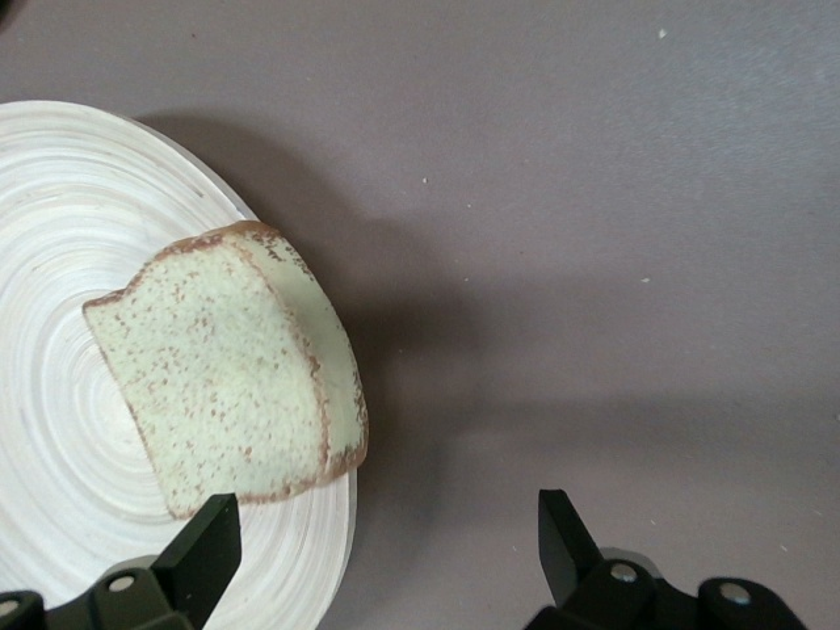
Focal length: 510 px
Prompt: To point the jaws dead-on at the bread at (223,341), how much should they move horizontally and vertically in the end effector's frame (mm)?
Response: It's 60mm to the left and 49mm up.

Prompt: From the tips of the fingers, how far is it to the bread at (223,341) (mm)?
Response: The fingertips are 81mm from the bread at (223,341).

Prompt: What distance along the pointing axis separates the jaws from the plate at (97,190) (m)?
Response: About 0.078m, forward only.

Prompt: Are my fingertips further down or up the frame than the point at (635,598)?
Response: The fingertips are further up in the frame.

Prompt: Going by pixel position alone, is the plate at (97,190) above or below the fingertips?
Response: In the image, the plate at (97,190) is above the fingertips.

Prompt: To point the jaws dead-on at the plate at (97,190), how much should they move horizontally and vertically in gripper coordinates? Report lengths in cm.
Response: Move the gripper 13.6cm to the left and 10.9cm up.

